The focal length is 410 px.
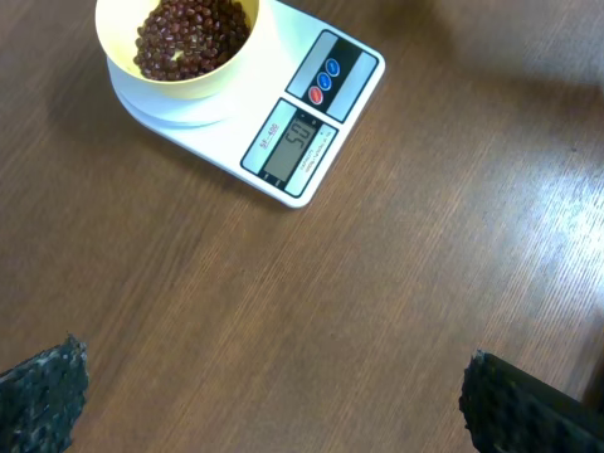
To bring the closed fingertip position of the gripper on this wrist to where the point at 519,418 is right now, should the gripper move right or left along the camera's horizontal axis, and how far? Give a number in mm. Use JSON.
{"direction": "right", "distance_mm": 48}

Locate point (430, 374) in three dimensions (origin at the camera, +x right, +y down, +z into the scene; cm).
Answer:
(9.7, 11.1, 31.2)

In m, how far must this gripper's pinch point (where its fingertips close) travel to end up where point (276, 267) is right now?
0.23

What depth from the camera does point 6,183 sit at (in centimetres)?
34.8

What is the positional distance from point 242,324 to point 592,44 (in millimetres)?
386

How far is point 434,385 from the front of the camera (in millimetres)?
310

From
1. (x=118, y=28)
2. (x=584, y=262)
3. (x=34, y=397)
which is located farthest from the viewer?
(x=584, y=262)

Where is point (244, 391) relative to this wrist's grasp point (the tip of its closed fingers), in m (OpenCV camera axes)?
(-0.038, 0.093, 0.215)

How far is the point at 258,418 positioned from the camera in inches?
12.03

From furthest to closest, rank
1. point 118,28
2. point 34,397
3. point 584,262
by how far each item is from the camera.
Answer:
point 584,262 > point 118,28 > point 34,397

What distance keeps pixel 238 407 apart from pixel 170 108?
23.8 cm

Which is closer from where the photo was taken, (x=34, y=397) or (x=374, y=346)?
(x=34, y=397)

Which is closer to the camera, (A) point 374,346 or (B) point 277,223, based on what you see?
(A) point 374,346

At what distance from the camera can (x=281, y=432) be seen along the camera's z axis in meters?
0.30

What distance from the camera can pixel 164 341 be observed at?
318mm

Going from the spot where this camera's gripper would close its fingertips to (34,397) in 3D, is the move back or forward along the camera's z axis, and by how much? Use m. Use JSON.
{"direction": "back", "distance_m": 0.022}

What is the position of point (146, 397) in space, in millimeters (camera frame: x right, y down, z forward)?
(-121, 132, 309)

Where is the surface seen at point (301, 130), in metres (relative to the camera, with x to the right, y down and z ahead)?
(-0.001, -0.078, 0.333)

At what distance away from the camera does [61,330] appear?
320 millimetres

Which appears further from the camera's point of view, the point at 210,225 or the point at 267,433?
the point at 210,225

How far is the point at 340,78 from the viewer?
34.3cm

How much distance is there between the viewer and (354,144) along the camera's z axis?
35.0cm

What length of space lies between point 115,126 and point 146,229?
0.10 m

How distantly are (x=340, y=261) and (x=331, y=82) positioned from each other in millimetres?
148

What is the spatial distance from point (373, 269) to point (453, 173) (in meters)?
0.11

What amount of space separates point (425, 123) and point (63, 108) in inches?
12.80

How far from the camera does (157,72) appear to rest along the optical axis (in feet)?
1.03
